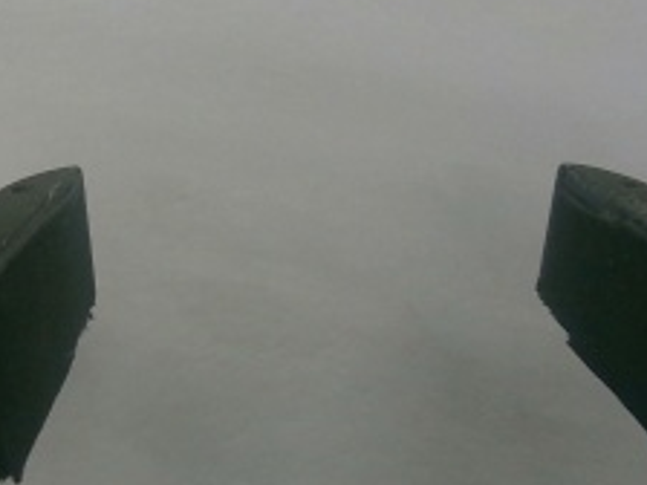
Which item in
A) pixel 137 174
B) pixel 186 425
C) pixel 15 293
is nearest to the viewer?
pixel 15 293

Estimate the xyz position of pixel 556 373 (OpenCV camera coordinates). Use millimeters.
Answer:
(43, 24, 122)

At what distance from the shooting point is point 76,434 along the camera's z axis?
4.29 inches

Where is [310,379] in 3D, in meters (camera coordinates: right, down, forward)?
(-0.003, 0.025, 0.118)

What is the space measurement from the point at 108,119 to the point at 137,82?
0.012 m

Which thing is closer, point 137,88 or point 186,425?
point 186,425

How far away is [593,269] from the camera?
0.092m

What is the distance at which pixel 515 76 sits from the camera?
15.4cm

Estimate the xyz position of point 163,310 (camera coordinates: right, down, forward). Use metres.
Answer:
(-0.031, 0.013, 0.121)

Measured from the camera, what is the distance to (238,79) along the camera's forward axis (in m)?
0.148

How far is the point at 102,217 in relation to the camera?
0.421 ft

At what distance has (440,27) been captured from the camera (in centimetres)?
16.0

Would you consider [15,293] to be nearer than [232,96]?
Yes

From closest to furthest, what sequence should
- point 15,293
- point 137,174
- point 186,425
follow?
point 15,293 → point 186,425 → point 137,174

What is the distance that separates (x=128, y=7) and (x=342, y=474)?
123 mm

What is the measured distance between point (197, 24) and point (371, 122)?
52 mm

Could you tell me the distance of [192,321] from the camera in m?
0.120

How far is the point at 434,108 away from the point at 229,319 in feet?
0.227

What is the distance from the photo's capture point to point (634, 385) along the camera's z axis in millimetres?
85

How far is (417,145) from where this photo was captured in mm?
143

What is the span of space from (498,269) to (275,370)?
1.95 inches
